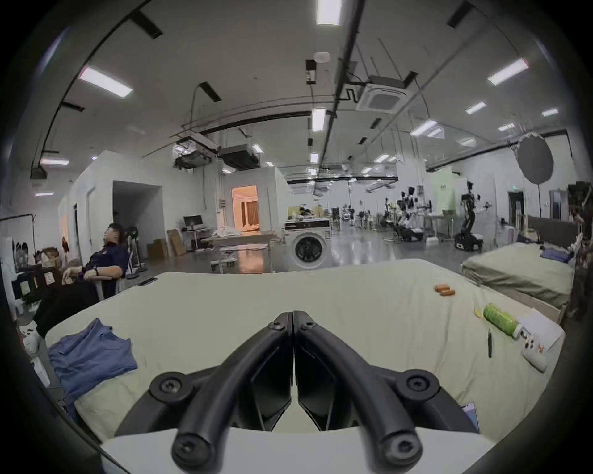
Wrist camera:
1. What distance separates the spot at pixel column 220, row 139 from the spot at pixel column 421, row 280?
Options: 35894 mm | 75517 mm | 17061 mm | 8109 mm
8109 mm
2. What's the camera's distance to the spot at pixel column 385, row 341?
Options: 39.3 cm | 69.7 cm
39.3 cm
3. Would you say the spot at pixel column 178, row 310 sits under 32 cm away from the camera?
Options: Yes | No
No
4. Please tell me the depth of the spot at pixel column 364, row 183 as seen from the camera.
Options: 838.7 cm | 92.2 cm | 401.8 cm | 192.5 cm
838.7 cm
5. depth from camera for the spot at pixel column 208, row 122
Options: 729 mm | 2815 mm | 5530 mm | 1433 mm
5530 mm
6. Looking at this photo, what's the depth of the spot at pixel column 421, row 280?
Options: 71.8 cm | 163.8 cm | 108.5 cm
71.8 cm
